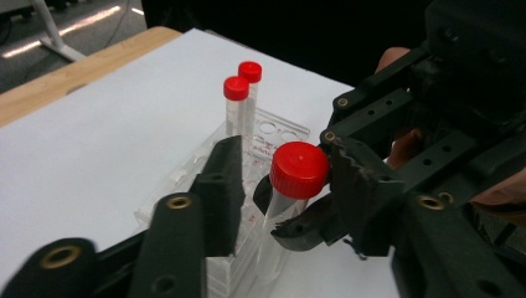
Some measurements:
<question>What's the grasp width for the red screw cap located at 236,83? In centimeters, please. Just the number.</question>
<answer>2.0</answer>
